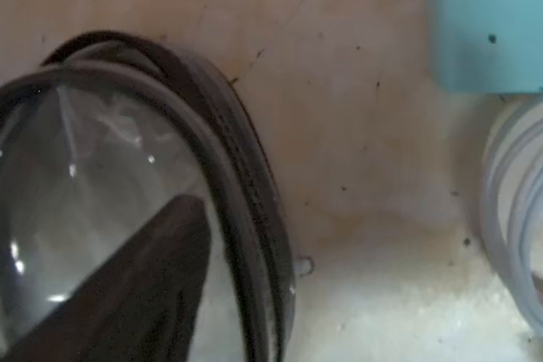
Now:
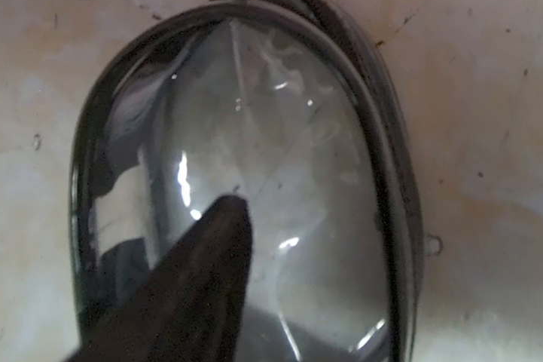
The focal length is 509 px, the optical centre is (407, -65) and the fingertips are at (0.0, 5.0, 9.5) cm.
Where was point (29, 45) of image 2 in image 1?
out of view
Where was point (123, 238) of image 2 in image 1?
out of view
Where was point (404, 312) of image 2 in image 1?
[263, 354]
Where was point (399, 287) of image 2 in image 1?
[255, 331]
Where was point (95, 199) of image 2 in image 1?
out of view
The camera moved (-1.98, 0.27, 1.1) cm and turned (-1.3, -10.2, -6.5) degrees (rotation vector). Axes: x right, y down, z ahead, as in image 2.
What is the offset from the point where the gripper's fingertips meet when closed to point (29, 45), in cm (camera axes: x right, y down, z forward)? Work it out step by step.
In image 1: out of view, so can't triangulate
Depth ≈ 15.3 cm
Right of the camera ≈ -11.4 cm
Down from the camera ≈ 3.1 cm
Offset = (right, down, depth) - fingertips = (-11.4, 3.1, 15.3) - (0.0, 5.0, 9.5) = (-11.4, -1.9, 5.8) cm
Between the fingers? no
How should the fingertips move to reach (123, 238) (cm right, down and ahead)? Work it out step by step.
In image 1: out of view, so can't triangulate
Depth ≈ 11.8 cm
Right of the camera ≈ -6.6 cm
Down from the camera ≈ 6.6 cm
Offset = (right, down, depth) - fingertips = (-6.6, 6.6, 11.8) - (0.0, 5.0, 9.5) = (-6.6, 1.6, 2.3) cm
Between the fingers? no
